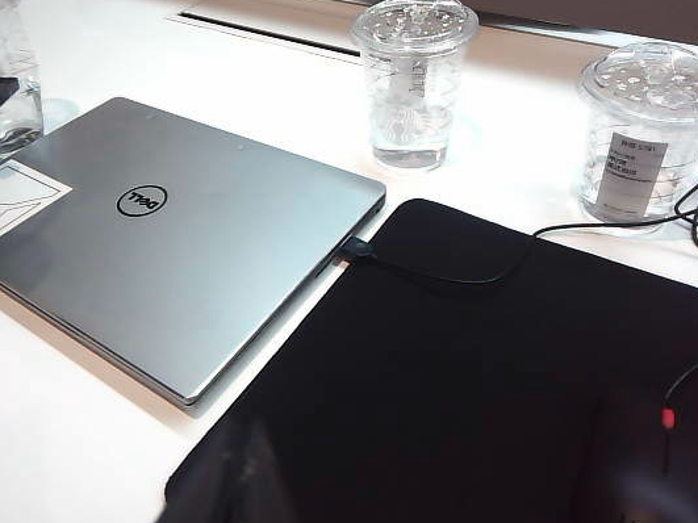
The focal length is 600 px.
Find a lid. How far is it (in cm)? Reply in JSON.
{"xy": [422, 20], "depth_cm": 45.3}
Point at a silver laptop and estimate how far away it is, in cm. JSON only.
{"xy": [154, 230], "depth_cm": 44.9}
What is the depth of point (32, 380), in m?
0.37
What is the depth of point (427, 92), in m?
0.46
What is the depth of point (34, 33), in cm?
83.6
